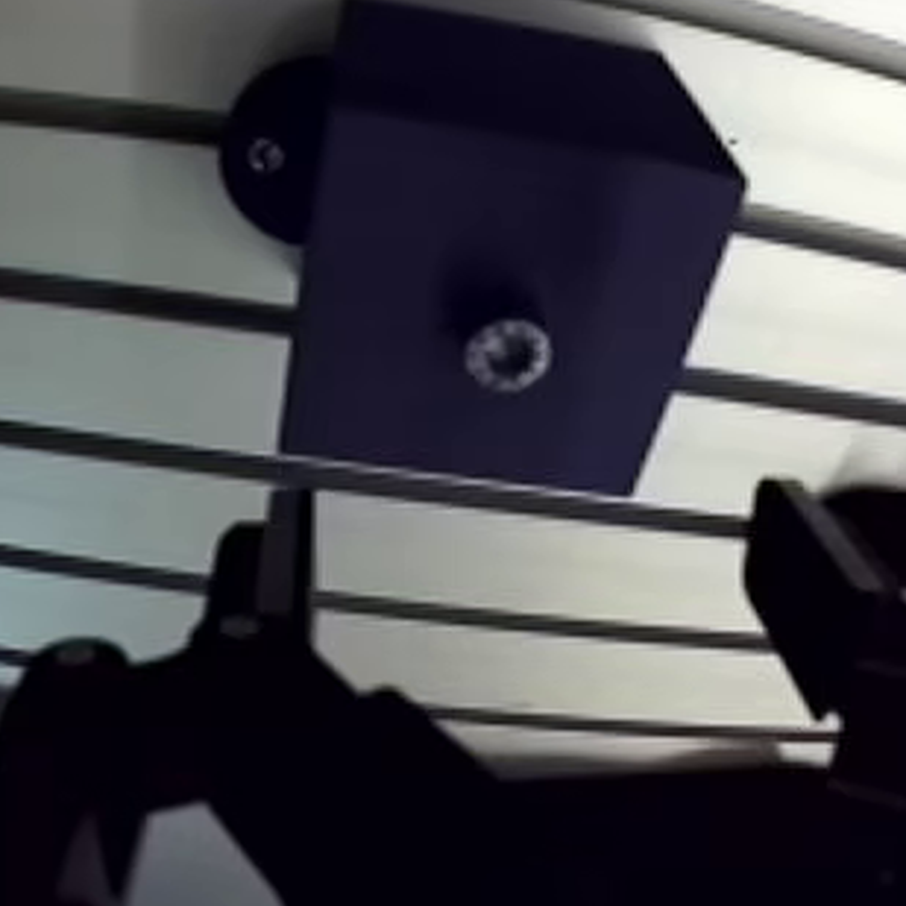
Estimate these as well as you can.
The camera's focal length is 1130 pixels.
the dark block near column 529, row 197 camera depth (cm):
19.0
the dark block near column 529, row 197 real width (cm):
7.2
